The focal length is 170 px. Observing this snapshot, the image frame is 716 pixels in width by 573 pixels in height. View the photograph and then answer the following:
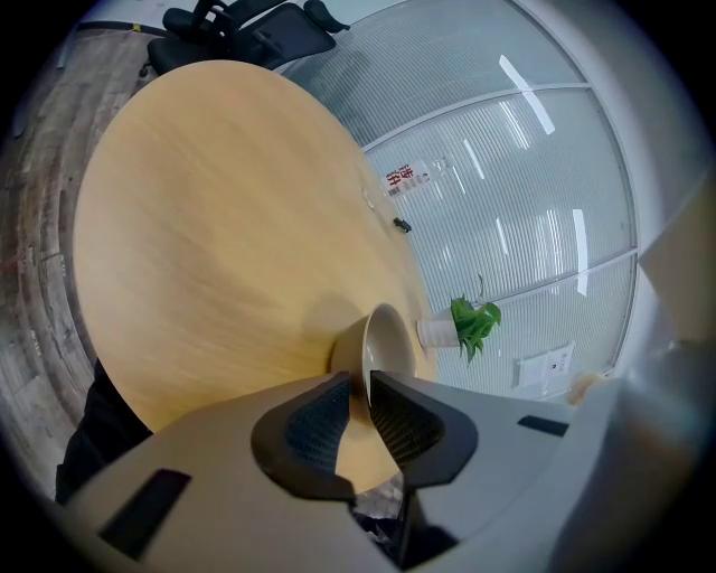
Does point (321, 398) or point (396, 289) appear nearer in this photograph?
point (321, 398)

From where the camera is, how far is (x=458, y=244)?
2.671 ft

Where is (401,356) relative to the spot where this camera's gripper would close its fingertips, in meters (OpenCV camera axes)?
(0.039, 0.021, 0.062)

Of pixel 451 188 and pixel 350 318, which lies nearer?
pixel 350 318

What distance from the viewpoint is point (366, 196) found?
38.4cm

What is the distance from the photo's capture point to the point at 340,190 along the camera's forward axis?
0.897 ft

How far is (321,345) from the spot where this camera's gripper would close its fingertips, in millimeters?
50

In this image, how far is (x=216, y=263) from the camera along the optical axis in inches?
3.31

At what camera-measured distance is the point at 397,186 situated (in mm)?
340

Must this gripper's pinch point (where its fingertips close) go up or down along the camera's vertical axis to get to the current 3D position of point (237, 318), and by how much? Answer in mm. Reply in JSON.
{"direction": "up", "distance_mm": 35}

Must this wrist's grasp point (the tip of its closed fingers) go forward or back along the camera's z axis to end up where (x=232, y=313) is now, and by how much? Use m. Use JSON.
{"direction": "back", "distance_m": 0.024}

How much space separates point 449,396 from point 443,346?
0.379 metres

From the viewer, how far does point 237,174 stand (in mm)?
107

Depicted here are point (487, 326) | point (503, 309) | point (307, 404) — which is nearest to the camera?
point (307, 404)

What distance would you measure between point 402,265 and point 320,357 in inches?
16.21

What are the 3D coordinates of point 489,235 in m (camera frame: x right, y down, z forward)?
(0.698, -0.275, 0.738)

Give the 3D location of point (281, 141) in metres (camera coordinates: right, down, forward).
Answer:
(-0.097, -0.187, 0.165)

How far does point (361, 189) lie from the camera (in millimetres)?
384

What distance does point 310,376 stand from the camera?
12.0 centimetres

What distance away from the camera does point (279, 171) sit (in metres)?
0.151

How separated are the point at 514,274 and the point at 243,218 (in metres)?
1.152

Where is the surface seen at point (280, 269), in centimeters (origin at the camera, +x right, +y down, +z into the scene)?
(-6.1, -1.5, 12.6)

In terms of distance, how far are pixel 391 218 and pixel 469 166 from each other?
0.592 meters

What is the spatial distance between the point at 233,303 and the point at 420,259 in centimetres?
94.0

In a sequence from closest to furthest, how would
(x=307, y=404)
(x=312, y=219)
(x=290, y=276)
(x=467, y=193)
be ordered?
(x=307, y=404)
(x=290, y=276)
(x=312, y=219)
(x=467, y=193)

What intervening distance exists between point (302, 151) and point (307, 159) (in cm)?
1.6
